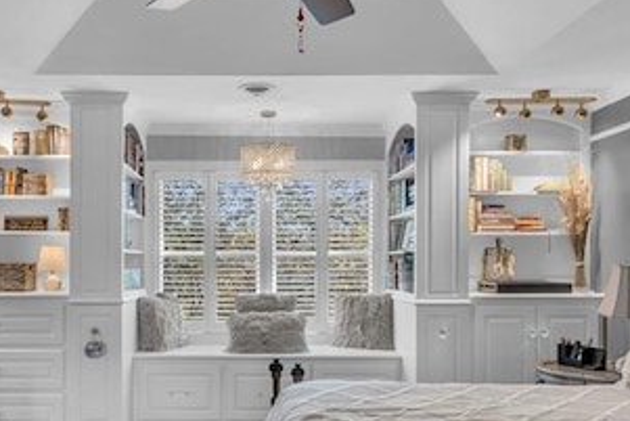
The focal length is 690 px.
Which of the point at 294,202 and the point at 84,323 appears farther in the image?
the point at 294,202

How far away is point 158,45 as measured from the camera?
448 cm

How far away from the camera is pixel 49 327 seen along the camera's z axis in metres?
4.80

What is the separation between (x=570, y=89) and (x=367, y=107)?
57.2 inches

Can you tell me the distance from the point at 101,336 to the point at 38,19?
2137mm

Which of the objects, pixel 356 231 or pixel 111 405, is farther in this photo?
pixel 356 231

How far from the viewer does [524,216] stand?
5.49 meters

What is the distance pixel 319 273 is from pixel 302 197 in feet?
2.25

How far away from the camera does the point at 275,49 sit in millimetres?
4512

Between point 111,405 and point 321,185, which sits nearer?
point 111,405

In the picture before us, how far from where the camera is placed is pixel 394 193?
597cm

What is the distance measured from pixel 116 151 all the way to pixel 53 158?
620 mm

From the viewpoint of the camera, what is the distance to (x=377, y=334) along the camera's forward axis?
5582 mm

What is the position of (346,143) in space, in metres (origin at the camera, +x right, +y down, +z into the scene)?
(0.26, -0.58, 6.22)

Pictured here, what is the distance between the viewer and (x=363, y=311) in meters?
5.65

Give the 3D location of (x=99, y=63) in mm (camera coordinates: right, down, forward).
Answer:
(-1409, -946, 4449)

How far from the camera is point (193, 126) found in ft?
19.9

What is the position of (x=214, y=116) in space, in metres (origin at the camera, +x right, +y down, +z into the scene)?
(-0.86, -0.78, 5.80)

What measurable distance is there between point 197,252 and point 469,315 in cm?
239

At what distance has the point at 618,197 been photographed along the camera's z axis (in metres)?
5.11

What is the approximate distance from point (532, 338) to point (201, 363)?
2.45 m
